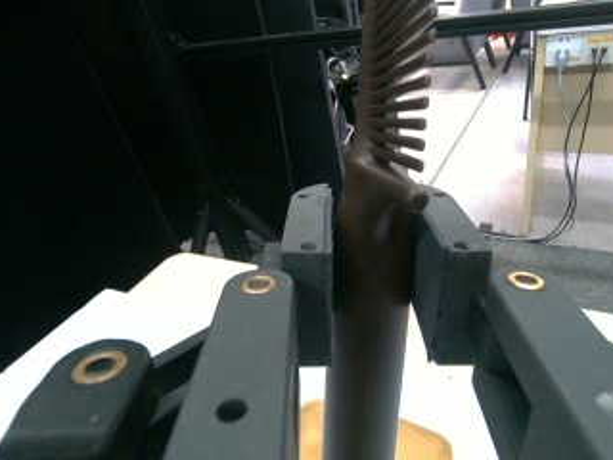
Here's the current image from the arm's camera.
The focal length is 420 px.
Question: What's the camera's distance to point (x=123, y=29) (m)? No need to be exact.
Answer: 1.1

Question: What's the camera's distance to point (x=234, y=240) (m)? No need to be exact.
Answer: 1.5

Question: What's the camera's distance to point (x=66, y=230) (m)? No need to be exact.
Answer: 1.1

Question: What's the camera's distance to point (x=0, y=112) (m)? No need to be exact.
Answer: 0.9

